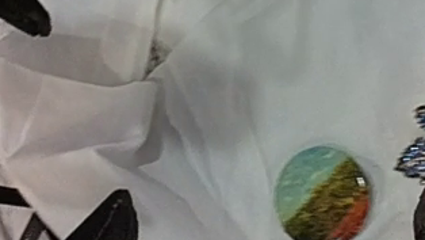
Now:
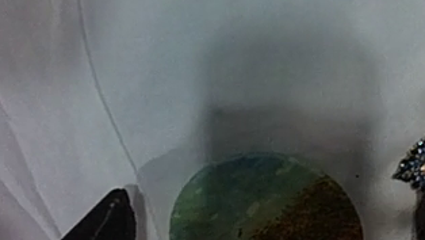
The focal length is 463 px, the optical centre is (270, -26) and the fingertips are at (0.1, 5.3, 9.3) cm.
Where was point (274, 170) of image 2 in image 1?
[325, 154]
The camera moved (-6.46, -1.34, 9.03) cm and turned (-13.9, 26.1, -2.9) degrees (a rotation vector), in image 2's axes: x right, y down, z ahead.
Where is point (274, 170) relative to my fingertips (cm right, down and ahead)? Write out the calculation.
In image 1: (325, 154)
Lens distortion: large, but it has little effect on this depth
Without the rotation = (325, 154) rotated by (13.9, -26.1, 2.9) degrees = (103, 35)
Disparity in x = 103 − 274 = -171 px
Pixels from centre = 103 − 270 = -167 px
Depth = (focal length × move right − pixels from centre × move ahead) ÷ disparity = (463 × (-6.46) − (-167) × 9.03) ÷ (-171) = (-2990.98 − (-1508.01)) ÷ (-171) = -1482.97 ÷ (-171) = 8.7 cm
Right of the camera ≈ 0.1 cm
Down from the camera ≈ 3.9 cm
Offset = (right, down, depth) − fingertips = (0.1, 3.9, 8.7) − (0.1, 5.3, 9.3) = (0.0, -1.4, -0.6) cm
Would the fingertips close on that exact spot? maybe
